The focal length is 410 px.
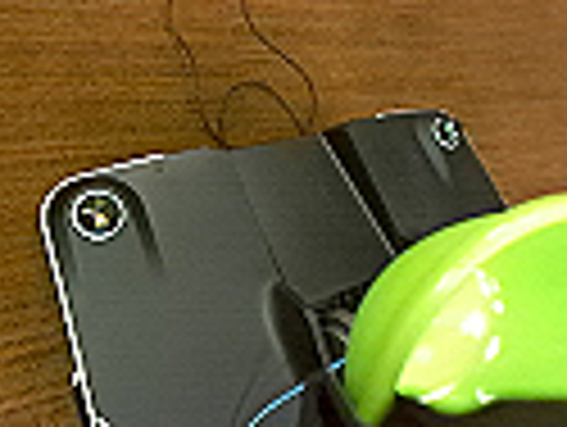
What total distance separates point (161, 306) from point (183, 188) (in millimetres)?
141

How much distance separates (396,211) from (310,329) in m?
0.239

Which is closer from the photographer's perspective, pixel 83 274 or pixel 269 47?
pixel 83 274

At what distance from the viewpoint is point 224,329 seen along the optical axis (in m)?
0.436

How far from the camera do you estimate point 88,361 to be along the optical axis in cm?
39.2

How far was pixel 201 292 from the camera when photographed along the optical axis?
0.445 meters

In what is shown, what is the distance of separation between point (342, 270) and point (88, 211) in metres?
0.313

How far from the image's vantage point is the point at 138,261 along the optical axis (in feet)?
1.440

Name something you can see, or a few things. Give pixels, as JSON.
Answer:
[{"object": "lime-green bowl", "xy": [501, 302]}]

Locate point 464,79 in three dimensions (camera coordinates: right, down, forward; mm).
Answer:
(446, -330, 1026)

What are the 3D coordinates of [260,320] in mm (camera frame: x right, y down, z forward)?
(-25, 116, 448)

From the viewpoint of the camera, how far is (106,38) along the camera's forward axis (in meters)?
0.789

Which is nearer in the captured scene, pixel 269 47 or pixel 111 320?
pixel 111 320

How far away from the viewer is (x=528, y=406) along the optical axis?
109 mm

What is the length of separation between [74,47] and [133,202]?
1.591 ft

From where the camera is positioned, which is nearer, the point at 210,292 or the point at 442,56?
the point at 210,292

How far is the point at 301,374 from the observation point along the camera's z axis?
43.4cm

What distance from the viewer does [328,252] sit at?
0.547 m
